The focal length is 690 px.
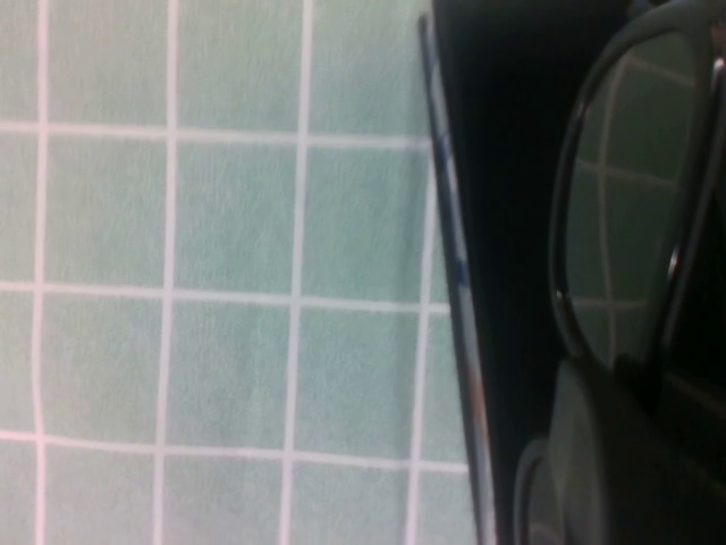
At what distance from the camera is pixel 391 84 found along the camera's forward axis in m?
0.204

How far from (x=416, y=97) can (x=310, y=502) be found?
0.420 ft

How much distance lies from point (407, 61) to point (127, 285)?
109 millimetres

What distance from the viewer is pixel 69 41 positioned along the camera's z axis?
20.8 cm

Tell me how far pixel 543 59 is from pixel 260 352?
118 mm

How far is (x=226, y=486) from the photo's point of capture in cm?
21.7

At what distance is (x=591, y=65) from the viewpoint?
0.189 m

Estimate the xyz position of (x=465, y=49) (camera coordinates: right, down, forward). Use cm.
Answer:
(2.9, -6.6, 19.3)

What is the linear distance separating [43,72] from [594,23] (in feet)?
0.526

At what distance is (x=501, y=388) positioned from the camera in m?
0.202

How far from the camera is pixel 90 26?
20.8cm

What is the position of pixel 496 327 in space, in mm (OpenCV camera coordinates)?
(39, 12, 199)

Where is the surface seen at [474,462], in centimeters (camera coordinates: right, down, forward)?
(3.5, 5.3, 21.0)

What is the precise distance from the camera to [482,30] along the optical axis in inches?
7.48

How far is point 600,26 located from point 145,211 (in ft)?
0.462

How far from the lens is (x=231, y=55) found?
20.6cm

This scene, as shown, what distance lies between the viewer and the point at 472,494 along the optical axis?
21.2 cm

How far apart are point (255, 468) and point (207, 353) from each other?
0.128 ft
